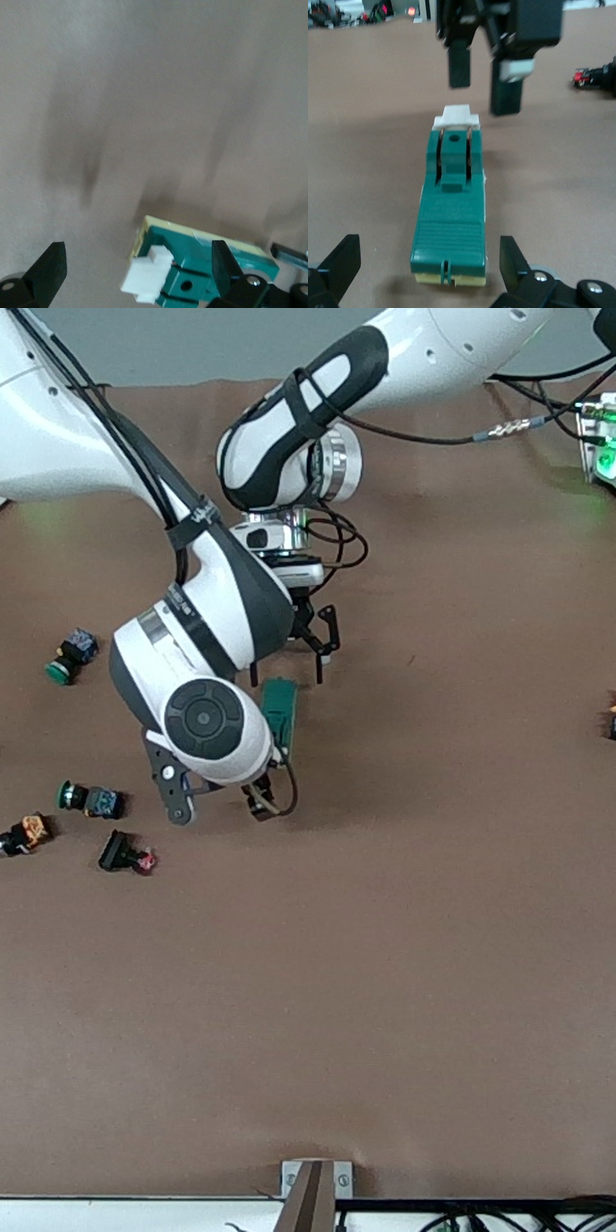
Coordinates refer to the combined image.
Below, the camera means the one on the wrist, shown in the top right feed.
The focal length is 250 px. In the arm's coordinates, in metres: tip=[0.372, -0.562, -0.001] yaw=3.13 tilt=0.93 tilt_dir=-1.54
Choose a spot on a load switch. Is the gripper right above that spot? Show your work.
Load switch: at (450, 214)
Spot straight below the gripper: (429, 251)
Offset right in the picture: about 0.016 m
Offset up in the picture: about 0.013 m
Picture right, in the arm's axes = (cos(yaw), sin(yaw)) = (cos(3.13), sin(3.13)) = (-1.000, 0.012)
Picture up, in the arm's axes = (-sin(yaw), cos(yaw)) = (-0.012, -1.000)
Move = offset right * picture right + offset up * picture up = 0.016 * (-1.000, 0.012) + 0.013 * (-0.012, -1.000) = (-0.016, -0.013) m
Target = tip + move = (0.372, -0.562) + (-0.016, -0.013) = (0.356, -0.575) m
Distance to move = sqrt((-0.016)^2 + (-0.013)^2) = 0.021 m
Lined up (within 0.02 m)? 0.021 >= 0.02, so no
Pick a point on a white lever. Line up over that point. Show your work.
White lever: at (456, 116)
Spot straight below the gripper: (429, 251)
Offset right in the picture: about 0.024 m
Offset up in the picture: about 0.098 m
Picture right, in the arm's axes = (cos(yaw), sin(yaw)) = (cos(3.13), sin(3.13)) = (-1.000, 0.012)
Picture up, in the arm's axes = (-sin(yaw), cos(yaw)) = (-0.012, -1.000)
Move = offset right * picture right + offset up * picture up = 0.024 * (-1.000, 0.012) + 0.098 * (-0.012, -1.000) = (-0.025, -0.098) m
Target = tip + move = (0.372, -0.562) + (-0.025, -0.098) = (0.347, -0.660) m
Distance to move = sqrt((-0.025)^2 + (-0.098)^2) = 0.101 m
Lined up before moving (within 0.02 m)? 0.101 >= 0.02, so no
